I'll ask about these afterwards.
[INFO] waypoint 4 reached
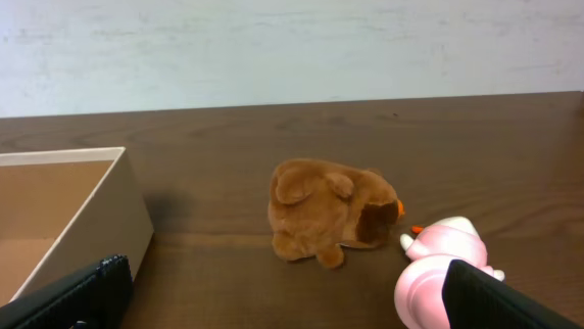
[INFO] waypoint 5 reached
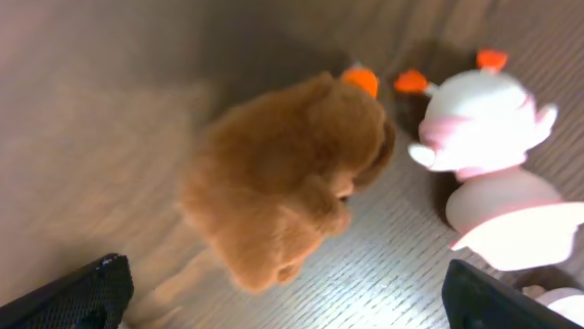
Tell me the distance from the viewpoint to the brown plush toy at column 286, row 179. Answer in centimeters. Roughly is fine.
Roughly 15 centimeters.
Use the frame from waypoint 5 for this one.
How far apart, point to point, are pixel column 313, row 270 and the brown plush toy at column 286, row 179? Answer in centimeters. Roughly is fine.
Roughly 10 centimeters.
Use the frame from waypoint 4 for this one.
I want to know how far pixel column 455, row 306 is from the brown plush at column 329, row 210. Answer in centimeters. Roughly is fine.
Roughly 19 centimeters.
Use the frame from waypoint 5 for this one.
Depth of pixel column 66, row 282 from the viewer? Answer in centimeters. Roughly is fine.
Roughly 8 centimeters.
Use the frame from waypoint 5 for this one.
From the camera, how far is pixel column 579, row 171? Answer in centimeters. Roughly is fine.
Roughly 20 centimeters.
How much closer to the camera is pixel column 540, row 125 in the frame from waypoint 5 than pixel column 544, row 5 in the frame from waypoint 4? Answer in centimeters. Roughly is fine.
35 centimeters.
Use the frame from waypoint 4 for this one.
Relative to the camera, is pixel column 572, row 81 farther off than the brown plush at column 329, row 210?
Yes.
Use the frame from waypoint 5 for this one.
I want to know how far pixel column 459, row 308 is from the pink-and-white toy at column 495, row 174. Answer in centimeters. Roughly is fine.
Roughly 11 centimeters.
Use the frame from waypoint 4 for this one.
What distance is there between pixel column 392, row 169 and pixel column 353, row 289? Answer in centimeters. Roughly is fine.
Roughly 19 centimeters.
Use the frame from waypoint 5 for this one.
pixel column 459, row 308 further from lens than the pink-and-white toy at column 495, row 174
No.
